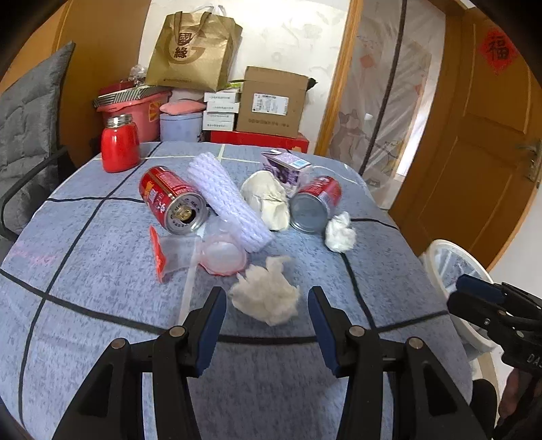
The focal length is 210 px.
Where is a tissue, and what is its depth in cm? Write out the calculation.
Pixel: (339, 236)
Edges: (332, 218), (345, 251)
Apparent span = √((345 − 332)² + (251 − 218)²) = 35 px
Actual span ≈ 3.9 cm
Depth = focal length × actual span / apparent span = 210 × 3.9 / 35 = 23.4 cm
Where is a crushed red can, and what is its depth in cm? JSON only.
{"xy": [179, 208], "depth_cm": 18.7}
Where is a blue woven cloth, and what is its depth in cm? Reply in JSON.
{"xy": [98, 246], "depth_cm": 16.7}
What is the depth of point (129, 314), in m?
0.127
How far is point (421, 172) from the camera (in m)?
1.099
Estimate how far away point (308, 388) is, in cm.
11.1
